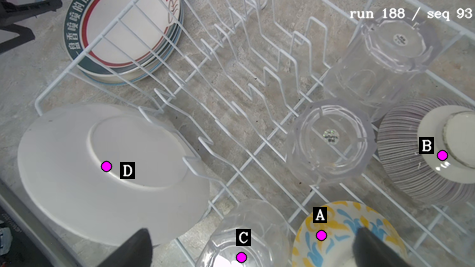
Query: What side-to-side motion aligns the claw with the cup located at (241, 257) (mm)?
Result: left by 7 mm
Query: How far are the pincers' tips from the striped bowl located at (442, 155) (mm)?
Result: 203 mm
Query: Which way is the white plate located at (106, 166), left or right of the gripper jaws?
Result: left
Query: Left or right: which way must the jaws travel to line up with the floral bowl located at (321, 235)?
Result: right
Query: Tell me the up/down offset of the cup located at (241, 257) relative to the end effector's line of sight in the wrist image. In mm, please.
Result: down by 78 mm
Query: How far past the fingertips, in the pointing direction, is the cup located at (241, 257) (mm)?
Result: 42 mm
